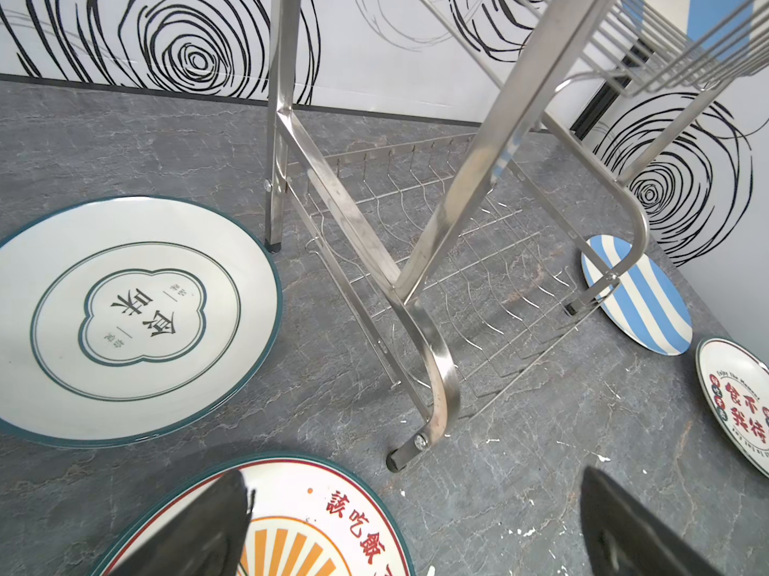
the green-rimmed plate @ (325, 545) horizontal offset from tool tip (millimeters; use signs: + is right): -62
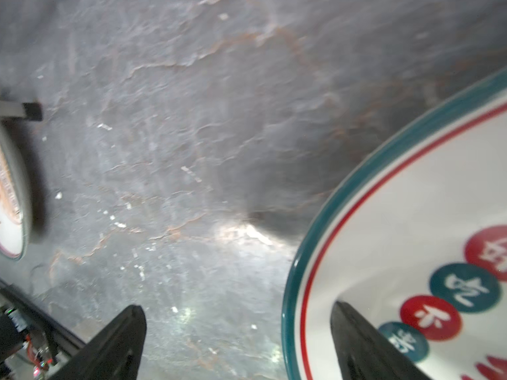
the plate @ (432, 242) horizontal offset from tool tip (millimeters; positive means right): 67
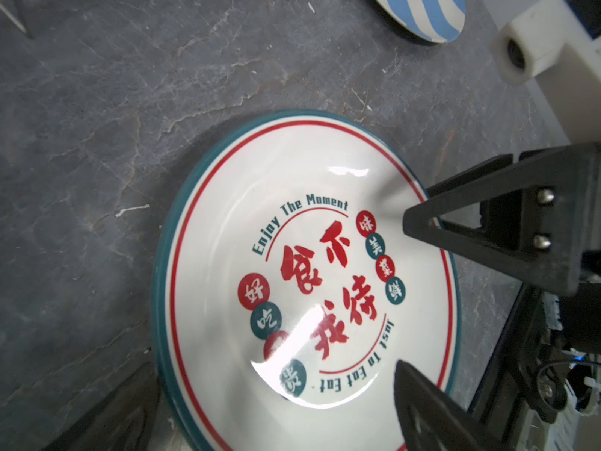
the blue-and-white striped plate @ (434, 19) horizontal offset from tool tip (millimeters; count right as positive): 178
